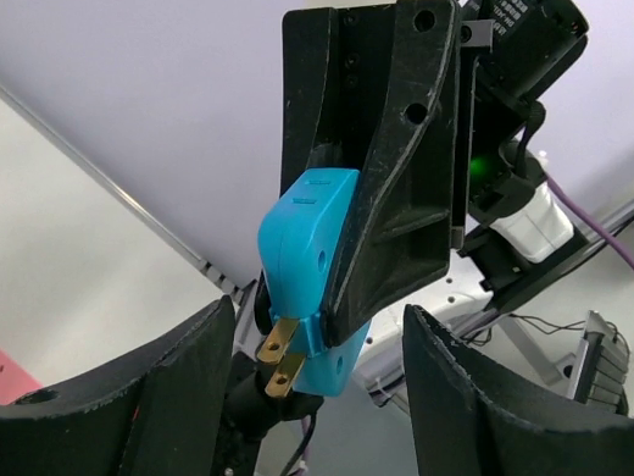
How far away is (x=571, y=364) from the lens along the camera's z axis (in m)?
0.789

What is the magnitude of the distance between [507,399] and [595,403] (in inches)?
27.26

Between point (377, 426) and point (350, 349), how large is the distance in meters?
0.701

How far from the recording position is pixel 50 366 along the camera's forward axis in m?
0.434

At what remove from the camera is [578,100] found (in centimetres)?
68.2

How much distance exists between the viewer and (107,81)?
70.1 cm

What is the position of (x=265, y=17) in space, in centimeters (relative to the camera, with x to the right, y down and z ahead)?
(-6.9, -29.5, 65.1)

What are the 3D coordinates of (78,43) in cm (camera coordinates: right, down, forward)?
(-33.2, -27.1, 68.3)

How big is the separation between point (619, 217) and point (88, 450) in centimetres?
79.4

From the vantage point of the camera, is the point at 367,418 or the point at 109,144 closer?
the point at 109,144

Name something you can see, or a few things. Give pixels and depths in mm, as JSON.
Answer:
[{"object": "plug", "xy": [309, 266], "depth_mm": 126}]

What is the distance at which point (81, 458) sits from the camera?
62 mm

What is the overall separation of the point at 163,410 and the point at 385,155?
0.102 meters

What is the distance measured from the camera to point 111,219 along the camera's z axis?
2.113ft

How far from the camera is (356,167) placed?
195mm

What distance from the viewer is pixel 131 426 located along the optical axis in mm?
78

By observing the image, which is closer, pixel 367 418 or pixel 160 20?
pixel 160 20

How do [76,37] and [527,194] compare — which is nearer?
[527,194]
